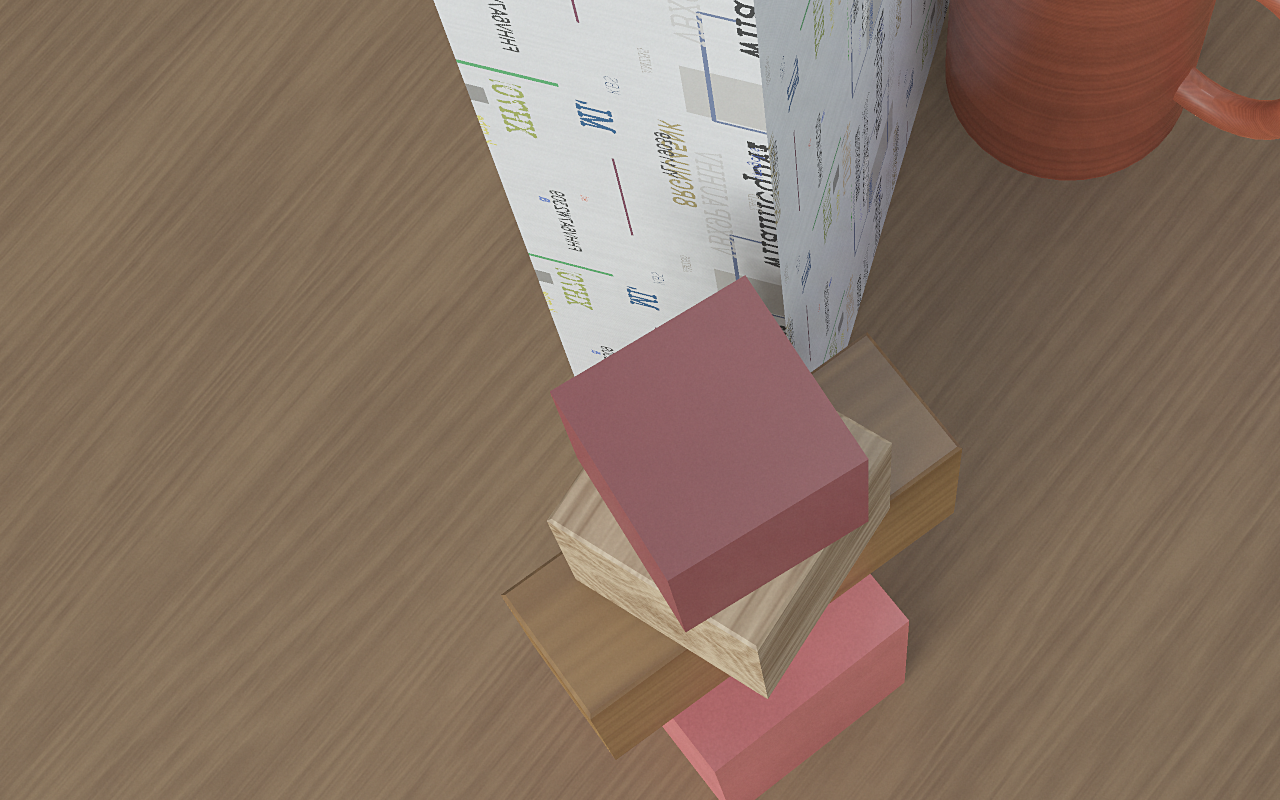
For pixel (x=803, y=207) versus the block seen at (x=716, y=452), the deeper object is pixel (x=803, y=207).
For pixel (x=896, y=354) versus pixel (x=690, y=192), the deeper object is pixel (x=896, y=354).
For pixel (x=30, y=648) versus pixel (x=803, y=520), the deeper object is pixel (x=30, y=648).
